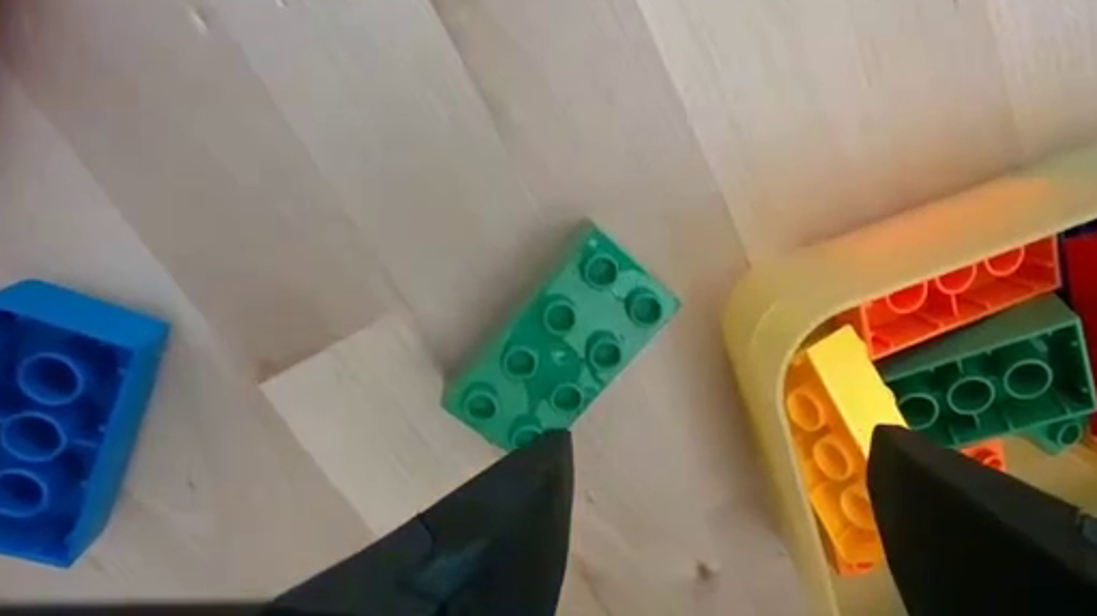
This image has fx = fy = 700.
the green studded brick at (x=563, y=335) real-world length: 6 centimeters.
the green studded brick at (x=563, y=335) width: 3 centimeters.
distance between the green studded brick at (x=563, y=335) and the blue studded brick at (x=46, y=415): 12 centimeters.
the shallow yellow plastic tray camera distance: 21 centimeters.
